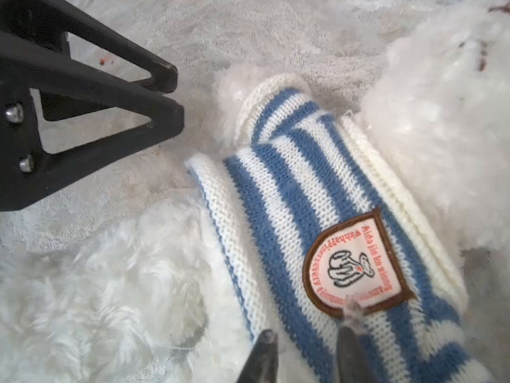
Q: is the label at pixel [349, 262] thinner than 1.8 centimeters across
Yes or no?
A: no
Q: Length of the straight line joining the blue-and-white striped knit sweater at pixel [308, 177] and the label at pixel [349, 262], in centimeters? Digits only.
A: 3.6
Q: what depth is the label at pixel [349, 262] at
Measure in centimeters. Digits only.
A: 11.9
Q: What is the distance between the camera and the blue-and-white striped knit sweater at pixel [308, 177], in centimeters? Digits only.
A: 13.5
